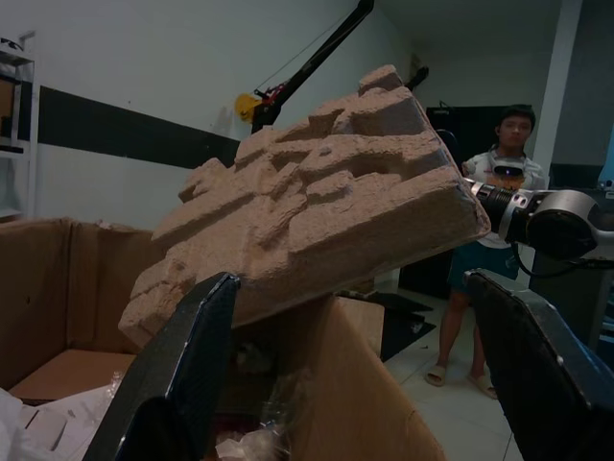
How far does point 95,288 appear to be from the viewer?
44.8cm

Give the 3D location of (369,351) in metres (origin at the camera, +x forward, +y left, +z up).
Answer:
(0.204, -0.031, -0.063)

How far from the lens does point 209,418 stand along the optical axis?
0.265ft

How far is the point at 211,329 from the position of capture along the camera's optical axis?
0.09 m

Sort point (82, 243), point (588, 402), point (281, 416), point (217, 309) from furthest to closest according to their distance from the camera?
point (82, 243), point (281, 416), point (217, 309), point (588, 402)

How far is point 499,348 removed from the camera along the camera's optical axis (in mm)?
92

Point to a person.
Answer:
(515, 132)

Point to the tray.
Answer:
(317,210)

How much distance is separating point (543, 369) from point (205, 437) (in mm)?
67

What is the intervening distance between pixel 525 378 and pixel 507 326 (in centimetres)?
1.2

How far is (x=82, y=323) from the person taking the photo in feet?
1.51

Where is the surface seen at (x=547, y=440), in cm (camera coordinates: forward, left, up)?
(7.1, -4.3, -3.8)

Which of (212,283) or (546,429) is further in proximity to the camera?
(212,283)

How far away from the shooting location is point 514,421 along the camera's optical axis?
8.2 centimetres

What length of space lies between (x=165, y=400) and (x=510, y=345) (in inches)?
2.85

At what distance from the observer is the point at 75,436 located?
316mm

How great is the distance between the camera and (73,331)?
46.5cm

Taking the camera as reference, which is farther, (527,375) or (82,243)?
(82,243)

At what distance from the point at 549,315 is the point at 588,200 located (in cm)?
35.7
